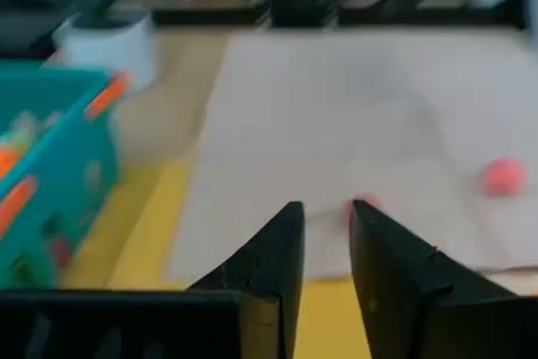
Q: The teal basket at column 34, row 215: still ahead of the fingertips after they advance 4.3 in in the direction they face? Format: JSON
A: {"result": false}
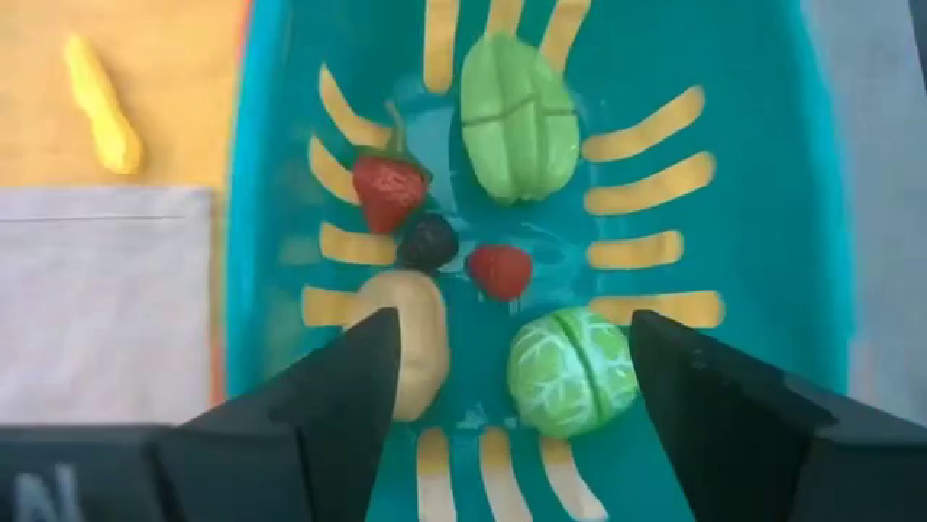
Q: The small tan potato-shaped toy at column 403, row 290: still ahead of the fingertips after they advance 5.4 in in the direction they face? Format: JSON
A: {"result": false}
